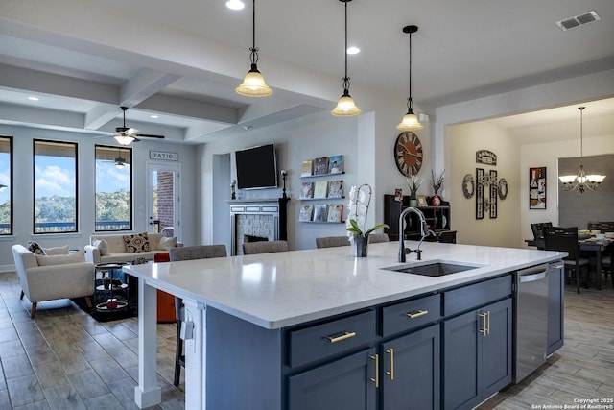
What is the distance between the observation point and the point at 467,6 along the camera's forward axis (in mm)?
3275

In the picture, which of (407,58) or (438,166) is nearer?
(407,58)

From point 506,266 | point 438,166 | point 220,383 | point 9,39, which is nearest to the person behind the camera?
point 220,383

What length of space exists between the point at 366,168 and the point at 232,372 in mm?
4348

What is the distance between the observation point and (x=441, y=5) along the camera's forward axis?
3268mm

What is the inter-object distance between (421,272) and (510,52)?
9.35 ft

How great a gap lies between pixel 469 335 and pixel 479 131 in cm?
637

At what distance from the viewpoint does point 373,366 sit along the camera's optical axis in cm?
172

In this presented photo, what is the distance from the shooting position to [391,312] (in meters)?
1.81

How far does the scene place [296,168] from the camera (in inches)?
282

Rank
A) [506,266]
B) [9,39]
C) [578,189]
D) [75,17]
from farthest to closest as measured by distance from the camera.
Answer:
[578,189]
[9,39]
[75,17]
[506,266]

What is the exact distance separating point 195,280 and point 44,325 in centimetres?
330

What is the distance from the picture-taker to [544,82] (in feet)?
16.9

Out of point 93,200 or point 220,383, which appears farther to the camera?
point 93,200

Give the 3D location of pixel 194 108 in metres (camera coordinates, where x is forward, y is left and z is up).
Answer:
(6.75, 1.90, 1.62)

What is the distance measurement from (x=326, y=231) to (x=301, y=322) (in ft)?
16.8

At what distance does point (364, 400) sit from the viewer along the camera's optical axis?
5.53ft

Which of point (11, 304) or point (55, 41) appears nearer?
point (55, 41)

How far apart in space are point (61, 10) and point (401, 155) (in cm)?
434

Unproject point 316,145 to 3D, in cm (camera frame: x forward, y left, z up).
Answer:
(680, -15, 101)

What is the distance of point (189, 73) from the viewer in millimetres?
3963

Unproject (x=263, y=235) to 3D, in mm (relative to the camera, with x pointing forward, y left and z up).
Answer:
(7645, 832, -585)

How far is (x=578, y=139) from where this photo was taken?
8281 millimetres
